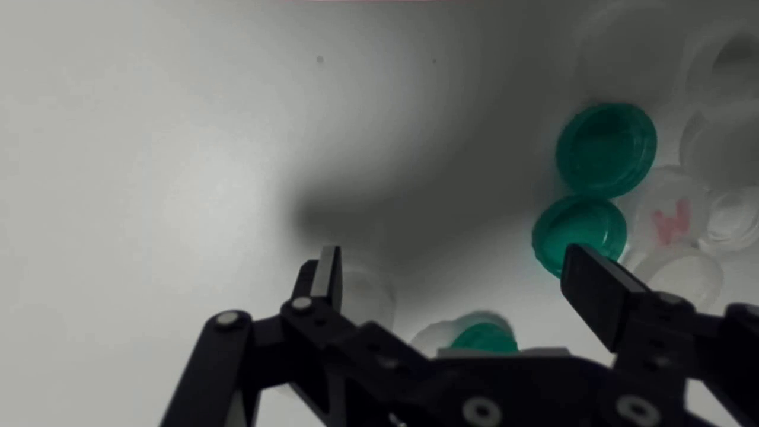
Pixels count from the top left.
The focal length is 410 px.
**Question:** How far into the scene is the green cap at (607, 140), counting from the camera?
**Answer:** 17.9 centimetres

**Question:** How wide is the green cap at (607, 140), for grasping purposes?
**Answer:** 4.2 centimetres

